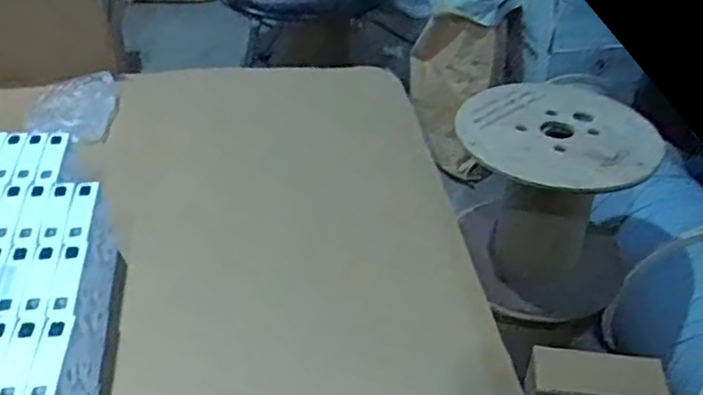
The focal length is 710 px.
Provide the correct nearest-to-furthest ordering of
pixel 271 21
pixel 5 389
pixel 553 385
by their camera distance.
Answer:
pixel 5 389 < pixel 553 385 < pixel 271 21

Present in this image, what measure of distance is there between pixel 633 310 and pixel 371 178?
56.8 centimetres

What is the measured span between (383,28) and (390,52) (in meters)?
0.210

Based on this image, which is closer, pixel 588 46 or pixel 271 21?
pixel 588 46

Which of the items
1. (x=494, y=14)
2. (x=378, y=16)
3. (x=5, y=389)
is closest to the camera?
(x=5, y=389)

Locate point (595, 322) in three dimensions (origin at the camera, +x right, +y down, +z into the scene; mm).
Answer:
(460, 236, 1341)

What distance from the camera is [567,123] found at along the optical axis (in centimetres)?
125.0

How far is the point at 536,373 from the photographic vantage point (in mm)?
1170

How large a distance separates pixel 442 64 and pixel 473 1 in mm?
186

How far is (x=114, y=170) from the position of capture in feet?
2.873

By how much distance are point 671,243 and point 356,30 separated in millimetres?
1350

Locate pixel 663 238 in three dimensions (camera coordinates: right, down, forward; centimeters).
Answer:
(59.7, 7.9, 136.3)

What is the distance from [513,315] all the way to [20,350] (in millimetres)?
937

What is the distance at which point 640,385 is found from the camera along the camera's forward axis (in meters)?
1.161

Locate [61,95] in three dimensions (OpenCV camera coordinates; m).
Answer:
(-0.367, -0.129, 0.902)

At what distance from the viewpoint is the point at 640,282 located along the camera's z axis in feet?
4.405

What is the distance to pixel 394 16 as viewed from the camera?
8.215 feet

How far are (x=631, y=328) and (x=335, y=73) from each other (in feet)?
2.548

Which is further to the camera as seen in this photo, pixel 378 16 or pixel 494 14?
pixel 378 16

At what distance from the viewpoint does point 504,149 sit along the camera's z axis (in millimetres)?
1154

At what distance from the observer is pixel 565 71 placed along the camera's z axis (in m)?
1.890

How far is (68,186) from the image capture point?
0.661 metres

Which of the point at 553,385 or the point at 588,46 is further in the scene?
the point at 588,46
